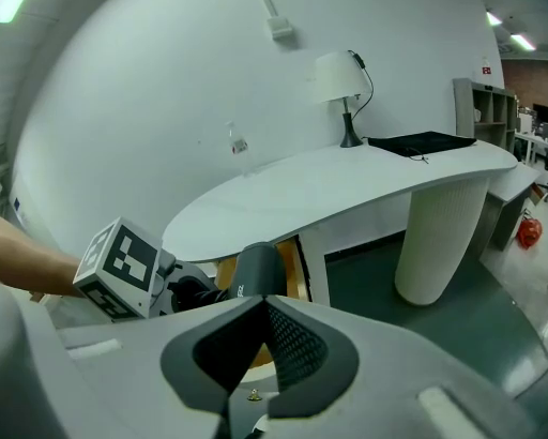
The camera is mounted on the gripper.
**Work out which of the white lamp at (338, 78) and pixel (174, 146) is closer to the camera.**
the white lamp at (338, 78)

**pixel (397, 282) further from lens than pixel (274, 194)**
yes

**Give the depth of pixel (355, 120) relative to the camera. Measure in cm. No need to be exact.**
62 cm

**Please compute the straight-line distance between pixel (355, 120) and the white lamp at (338, 78). Measure in cm. No need to be exact.**
25 cm

